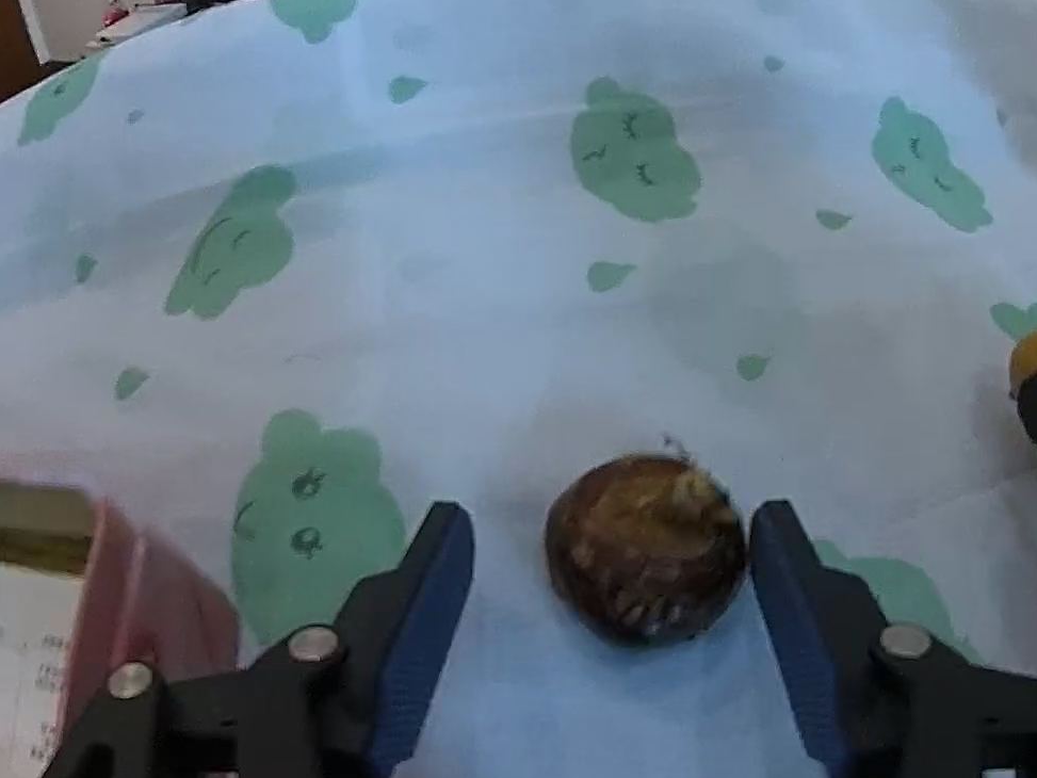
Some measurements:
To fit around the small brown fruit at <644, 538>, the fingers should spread 0.035 m.
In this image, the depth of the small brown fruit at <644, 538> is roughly 0.105 m.
